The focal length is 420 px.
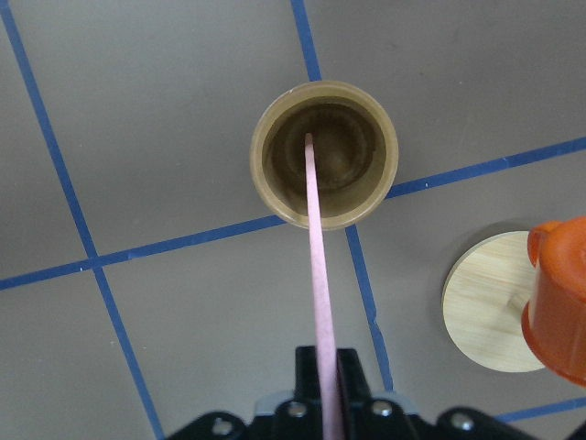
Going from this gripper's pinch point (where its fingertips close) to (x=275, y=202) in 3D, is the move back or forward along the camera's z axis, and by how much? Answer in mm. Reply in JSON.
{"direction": "forward", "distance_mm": 82}

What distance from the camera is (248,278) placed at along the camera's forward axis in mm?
386

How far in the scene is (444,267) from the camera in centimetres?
37.0

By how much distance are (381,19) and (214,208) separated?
0.207 meters

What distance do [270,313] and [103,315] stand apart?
6.38 inches

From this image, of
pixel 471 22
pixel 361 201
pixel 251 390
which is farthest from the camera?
pixel 251 390

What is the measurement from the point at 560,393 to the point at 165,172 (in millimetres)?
410

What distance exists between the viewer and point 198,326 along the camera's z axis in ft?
1.315

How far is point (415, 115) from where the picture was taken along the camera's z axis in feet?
1.134

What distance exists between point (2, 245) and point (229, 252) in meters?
0.219

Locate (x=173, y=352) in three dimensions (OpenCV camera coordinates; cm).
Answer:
(-12.1, 13.1, 40.9)

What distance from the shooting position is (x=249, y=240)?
0.379 meters

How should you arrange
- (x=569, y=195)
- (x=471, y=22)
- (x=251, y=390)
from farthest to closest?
(x=251, y=390) → (x=569, y=195) → (x=471, y=22)

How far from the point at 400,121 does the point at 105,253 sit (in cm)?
28.9

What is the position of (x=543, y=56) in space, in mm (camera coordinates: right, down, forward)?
(191, -125, 328)

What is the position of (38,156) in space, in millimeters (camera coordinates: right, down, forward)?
(-233, -55, 378)

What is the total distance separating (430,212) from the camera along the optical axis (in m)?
0.361

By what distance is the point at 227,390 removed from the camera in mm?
413

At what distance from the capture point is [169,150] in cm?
36.8

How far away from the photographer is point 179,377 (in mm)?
414

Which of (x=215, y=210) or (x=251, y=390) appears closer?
(x=215, y=210)

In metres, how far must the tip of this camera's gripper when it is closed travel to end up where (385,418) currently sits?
0.053

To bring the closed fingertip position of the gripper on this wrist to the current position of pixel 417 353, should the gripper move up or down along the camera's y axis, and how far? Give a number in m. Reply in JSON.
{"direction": "down", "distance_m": 0.065}

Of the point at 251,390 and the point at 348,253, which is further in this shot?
the point at 251,390

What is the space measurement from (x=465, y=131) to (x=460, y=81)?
0.132 ft

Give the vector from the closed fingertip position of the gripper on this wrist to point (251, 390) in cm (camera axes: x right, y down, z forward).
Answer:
(-5.7, 10.9, 25.1)

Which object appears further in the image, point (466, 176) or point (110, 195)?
point (110, 195)
